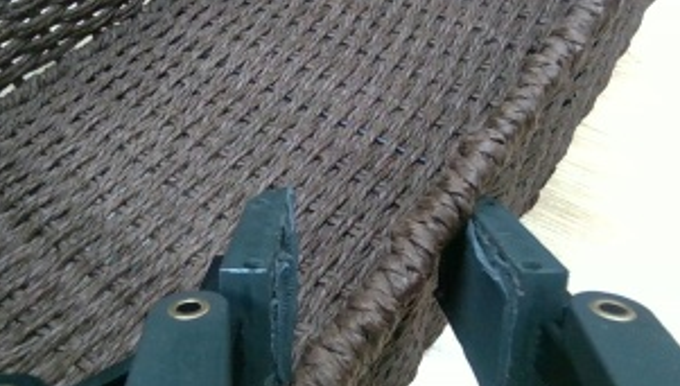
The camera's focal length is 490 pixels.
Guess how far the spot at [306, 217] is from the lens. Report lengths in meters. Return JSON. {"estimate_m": 0.208}
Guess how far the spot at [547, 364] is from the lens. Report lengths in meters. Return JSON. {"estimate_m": 0.071}
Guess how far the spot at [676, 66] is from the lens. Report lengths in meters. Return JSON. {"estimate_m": 0.273}
